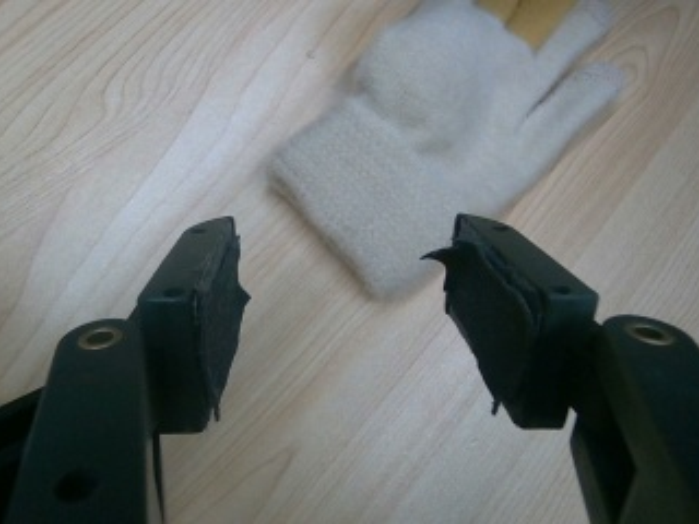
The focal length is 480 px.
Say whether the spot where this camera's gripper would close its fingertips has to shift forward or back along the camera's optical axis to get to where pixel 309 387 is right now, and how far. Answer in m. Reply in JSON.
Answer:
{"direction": "forward", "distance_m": 0.065}

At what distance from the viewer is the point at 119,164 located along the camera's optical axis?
0.619 feet

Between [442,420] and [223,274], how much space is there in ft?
0.407

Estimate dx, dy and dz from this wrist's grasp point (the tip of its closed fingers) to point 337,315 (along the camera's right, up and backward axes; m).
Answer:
(-0.006, -0.014, -0.074)

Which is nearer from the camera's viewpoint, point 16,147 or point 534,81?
point 16,147

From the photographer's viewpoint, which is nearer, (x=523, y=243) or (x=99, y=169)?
(x=523, y=243)

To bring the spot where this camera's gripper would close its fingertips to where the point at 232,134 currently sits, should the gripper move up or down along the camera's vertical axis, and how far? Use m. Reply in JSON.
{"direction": "up", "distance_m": 0.063}

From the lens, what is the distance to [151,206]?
0.612 feet

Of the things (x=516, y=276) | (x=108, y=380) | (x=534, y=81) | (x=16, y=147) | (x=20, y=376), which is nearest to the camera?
(x=108, y=380)

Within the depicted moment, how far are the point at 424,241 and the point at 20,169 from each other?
167mm

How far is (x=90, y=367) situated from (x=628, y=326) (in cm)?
8.2

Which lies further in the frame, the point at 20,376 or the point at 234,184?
the point at 234,184

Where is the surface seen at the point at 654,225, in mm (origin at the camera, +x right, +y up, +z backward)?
(138, 16, -226)

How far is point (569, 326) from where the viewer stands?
79 millimetres

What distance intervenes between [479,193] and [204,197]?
4.69 inches

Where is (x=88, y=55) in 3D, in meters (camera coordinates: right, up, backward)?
(-0.115, 0.091, -0.200)

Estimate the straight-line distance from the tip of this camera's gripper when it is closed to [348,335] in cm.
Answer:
7.6

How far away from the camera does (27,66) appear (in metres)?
0.193

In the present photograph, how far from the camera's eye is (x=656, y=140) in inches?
9.43

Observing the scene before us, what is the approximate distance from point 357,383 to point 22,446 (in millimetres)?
130

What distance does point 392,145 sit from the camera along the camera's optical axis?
7.85 inches

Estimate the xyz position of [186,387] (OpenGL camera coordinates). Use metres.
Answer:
(-0.028, -0.021, -0.078)

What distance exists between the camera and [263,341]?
180 mm

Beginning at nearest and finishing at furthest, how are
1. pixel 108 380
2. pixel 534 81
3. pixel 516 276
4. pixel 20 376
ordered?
pixel 108 380 → pixel 516 276 → pixel 20 376 → pixel 534 81

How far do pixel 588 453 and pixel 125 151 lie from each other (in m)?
0.190

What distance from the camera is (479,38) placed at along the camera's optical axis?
0.215m

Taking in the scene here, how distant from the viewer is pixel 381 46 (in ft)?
0.644
